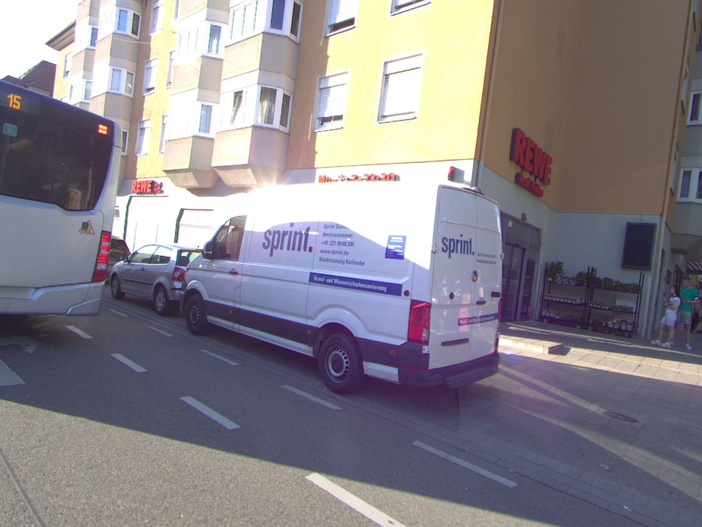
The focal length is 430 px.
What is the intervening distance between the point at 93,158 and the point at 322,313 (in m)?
3.61

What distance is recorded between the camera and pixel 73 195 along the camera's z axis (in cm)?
583

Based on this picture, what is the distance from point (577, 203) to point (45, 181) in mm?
14126

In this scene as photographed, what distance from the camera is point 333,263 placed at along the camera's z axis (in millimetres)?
5445

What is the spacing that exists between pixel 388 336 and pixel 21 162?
188 inches

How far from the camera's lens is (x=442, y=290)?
4.62 meters

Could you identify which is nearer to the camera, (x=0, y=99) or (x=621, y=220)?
(x=0, y=99)

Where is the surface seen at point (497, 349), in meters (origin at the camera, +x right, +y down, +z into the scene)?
(1.99, 1.12, 5.71)

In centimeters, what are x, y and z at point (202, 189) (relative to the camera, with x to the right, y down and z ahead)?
(-565, -273, 1704)

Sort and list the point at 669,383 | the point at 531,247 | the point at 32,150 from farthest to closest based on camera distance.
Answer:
the point at 531,247 → the point at 669,383 → the point at 32,150

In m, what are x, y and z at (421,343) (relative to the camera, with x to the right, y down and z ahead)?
(0.75, 0.81, 4.48)

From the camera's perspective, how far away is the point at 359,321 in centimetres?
504

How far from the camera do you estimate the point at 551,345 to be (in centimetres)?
867

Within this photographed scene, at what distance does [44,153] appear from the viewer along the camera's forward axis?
557cm

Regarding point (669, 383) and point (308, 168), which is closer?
point (669, 383)

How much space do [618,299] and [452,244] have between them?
10.8 metres

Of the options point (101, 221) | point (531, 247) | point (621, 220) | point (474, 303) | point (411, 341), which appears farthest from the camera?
point (531, 247)

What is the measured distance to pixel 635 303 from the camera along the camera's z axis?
1243 centimetres

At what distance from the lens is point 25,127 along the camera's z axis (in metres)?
5.38

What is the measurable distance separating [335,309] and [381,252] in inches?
36.1

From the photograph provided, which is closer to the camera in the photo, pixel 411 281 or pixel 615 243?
pixel 411 281

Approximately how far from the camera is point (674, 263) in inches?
689

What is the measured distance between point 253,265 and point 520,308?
9.23 meters
